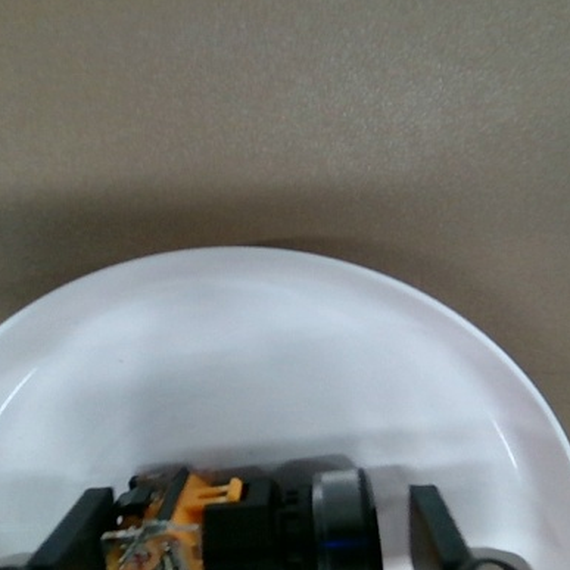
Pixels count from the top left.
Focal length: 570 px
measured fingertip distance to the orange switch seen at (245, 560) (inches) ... 1.1
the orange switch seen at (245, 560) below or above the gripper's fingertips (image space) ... below
